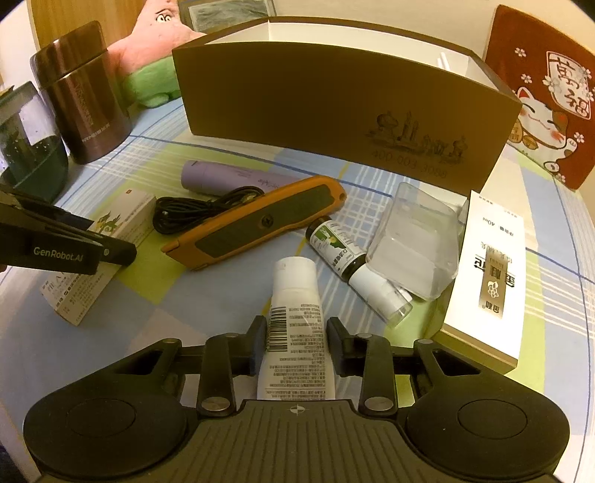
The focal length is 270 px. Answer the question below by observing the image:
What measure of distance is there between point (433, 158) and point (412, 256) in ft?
0.402

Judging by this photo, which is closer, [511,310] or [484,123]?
[511,310]

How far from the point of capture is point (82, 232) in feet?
0.428

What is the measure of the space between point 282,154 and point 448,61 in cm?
31.3

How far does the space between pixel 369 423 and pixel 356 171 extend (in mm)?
242

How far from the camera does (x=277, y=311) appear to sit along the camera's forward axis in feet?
0.439

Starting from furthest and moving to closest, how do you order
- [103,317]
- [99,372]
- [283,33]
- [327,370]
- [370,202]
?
[283,33] > [370,202] > [103,317] > [327,370] > [99,372]

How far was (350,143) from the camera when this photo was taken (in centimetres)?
24.6

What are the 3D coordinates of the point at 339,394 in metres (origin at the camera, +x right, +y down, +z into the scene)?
(0.023, 0.074, 0.136)

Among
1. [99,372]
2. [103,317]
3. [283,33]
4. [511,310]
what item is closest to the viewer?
[99,372]

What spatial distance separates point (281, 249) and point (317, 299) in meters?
0.073

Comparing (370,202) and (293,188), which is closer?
(293,188)

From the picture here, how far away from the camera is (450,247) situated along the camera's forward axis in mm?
164

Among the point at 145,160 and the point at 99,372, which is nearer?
the point at 99,372

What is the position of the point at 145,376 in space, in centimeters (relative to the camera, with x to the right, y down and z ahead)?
(-4.1, 3.2, 6.1)

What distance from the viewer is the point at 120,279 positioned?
0.190 metres

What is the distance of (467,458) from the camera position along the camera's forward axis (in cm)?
3.5

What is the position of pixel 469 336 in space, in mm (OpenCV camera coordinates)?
(97, 45, 129)

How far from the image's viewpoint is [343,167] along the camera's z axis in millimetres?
260

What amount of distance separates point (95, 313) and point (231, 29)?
0.376m

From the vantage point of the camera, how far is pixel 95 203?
244mm

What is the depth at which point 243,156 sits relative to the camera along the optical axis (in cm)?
27.4

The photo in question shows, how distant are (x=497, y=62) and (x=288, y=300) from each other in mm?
433
